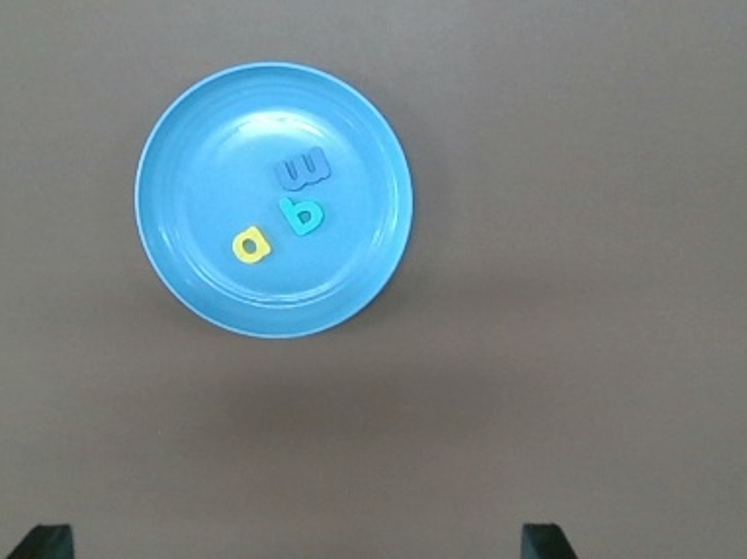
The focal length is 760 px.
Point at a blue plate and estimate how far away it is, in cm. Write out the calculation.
Pixel: (274, 178)
Edge pixels: (135, 200), (411, 200)
Apparent size = 411 - 135 = 276 px
Actual size: about 19.7 cm
Distance = focal length * actual size / apparent size = 760 * 19.7 / 276 = 54.2 cm
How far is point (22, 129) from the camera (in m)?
0.55
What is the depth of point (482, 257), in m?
0.57
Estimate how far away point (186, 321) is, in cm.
58.0
